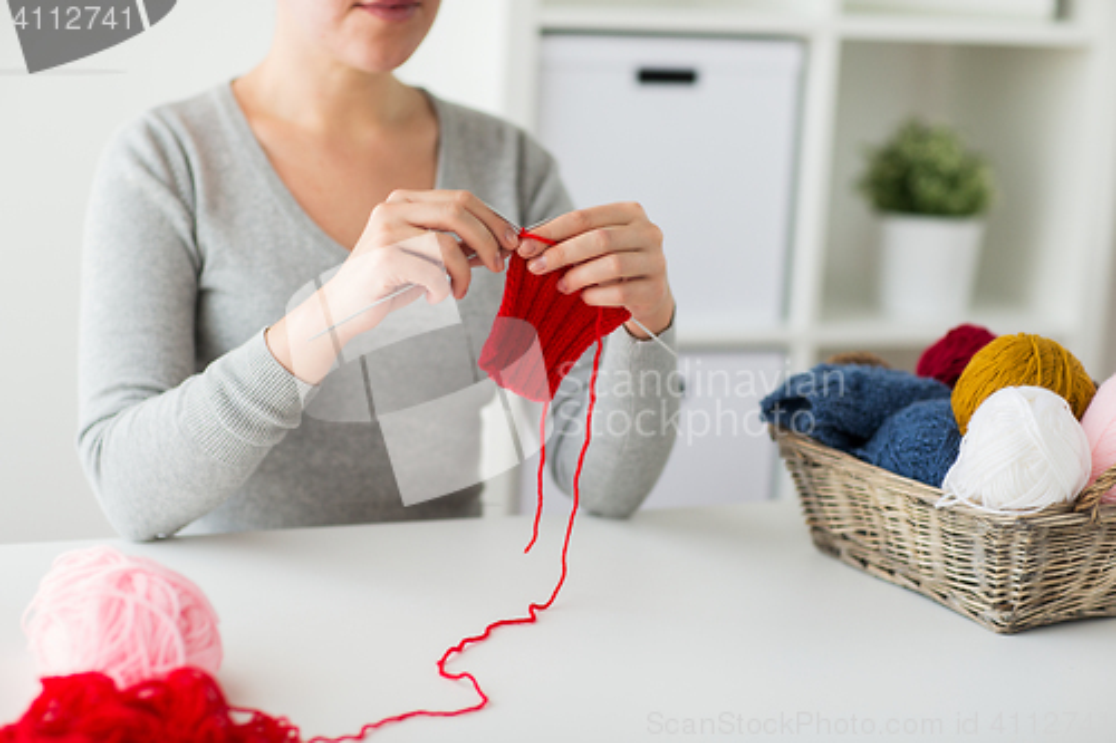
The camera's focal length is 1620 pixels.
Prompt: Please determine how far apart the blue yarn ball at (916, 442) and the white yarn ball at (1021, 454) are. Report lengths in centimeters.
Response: 8.9 centimeters

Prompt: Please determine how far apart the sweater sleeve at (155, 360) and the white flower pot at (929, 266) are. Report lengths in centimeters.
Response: 109.2 centimeters

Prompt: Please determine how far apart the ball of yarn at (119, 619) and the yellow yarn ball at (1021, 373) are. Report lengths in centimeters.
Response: 60.7 centimeters

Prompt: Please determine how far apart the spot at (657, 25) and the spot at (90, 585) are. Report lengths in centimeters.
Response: 103.2 centimeters

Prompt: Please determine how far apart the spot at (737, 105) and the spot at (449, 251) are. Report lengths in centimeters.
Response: 82.7 centimeters

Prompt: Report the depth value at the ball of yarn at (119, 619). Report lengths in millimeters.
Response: 924 millimeters

